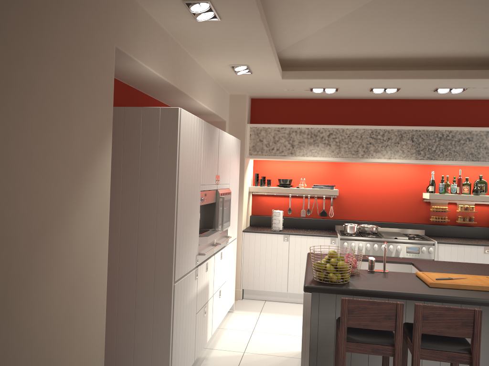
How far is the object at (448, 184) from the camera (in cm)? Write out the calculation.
Edges: (448, 174), (447, 193)
Physical size ~ 28.1 cm
Size in the image = sqrt((448 - 447)**2 + (193 - 174)**2) = 19 px
Focal length ~ 420 px
Depth = focal length * physical size / size in the image = 420 * 28.1 / 19 = 621.2 cm
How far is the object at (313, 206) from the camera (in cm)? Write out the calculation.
Edges: (315, 196), (312, 214)
Physical size ~ 30.0 cm
Size in the image = sqrt((315 - 312)**2 + (214 - 196)**2) = 18 px
Depth = focal length * physical size / size in the image = 420 * 30.0 / 18 = 700.0 cm
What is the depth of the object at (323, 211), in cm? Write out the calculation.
Edges: (323, 196), (326, 216)
Physical size ~ 33.1 cm
Size in the image = sqrt((326 - 323)**2 + (216 - 196)**2) = 20 px
Depth = focal length * physical size / size in the image = 420 * 33.1 / 20 = 695.1 cm
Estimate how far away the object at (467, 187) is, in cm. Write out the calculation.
Edges: (467, 177), (466, 194)
Physical size ~ 26.0 cm
Size in the image = sqrt((467 - 466)**2 + (194 - 177)**2) = 17 px
Depth = focal length * physical size / size in the image = 420 * 26.0 / 17 = 642.4 cm
